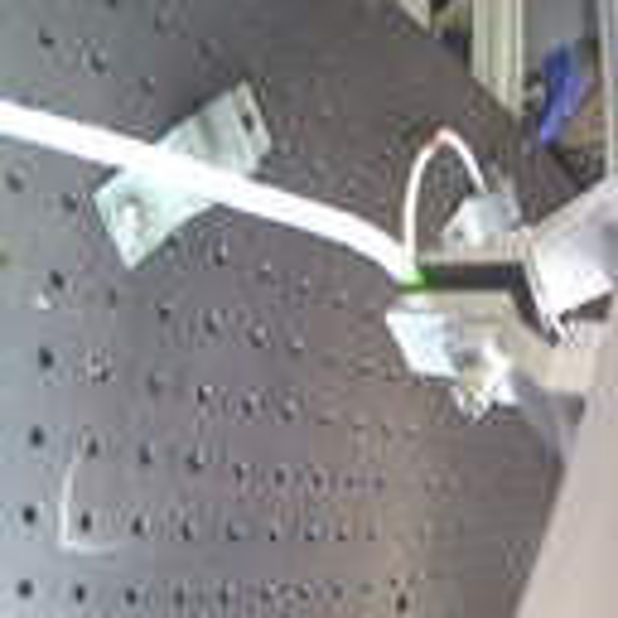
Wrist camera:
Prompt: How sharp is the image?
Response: The image is blurry and low in detail.

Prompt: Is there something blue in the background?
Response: Yes, there is a blue object near the top right.

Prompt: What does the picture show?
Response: A white cable runs across a dark board full of holes, past a metal bracket, to a metal fixture on the right.

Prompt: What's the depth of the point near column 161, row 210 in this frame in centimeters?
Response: 22.4 cm

